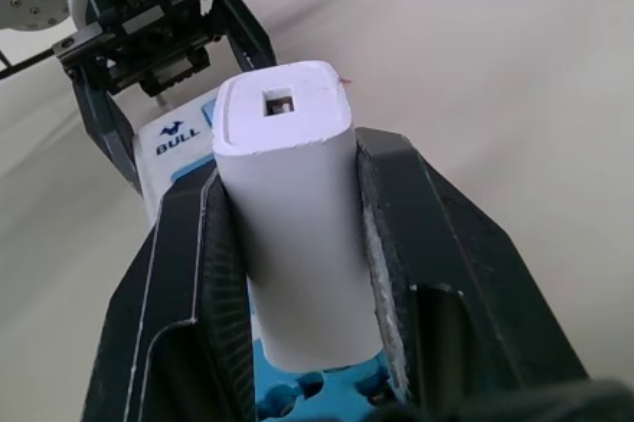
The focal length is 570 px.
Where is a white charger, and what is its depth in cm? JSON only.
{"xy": [286, 147], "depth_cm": 8.2}
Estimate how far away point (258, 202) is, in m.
0.085
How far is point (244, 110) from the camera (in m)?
0.093
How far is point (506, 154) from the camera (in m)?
0.184
